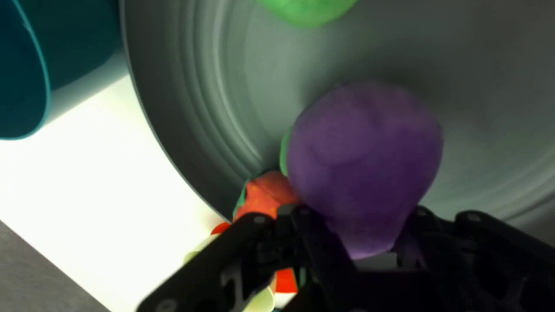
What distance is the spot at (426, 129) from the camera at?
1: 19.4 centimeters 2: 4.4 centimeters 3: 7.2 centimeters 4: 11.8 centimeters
4

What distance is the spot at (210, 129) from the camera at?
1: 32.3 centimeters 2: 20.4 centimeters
2

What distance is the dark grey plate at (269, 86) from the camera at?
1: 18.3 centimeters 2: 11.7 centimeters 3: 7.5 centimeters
1

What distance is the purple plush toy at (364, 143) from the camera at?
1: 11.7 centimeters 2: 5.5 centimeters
1

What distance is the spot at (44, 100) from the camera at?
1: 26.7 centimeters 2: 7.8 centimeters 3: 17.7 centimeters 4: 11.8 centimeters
3

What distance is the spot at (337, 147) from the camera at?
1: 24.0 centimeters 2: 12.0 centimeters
2

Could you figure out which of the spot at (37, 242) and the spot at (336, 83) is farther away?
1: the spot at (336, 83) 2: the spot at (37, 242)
2

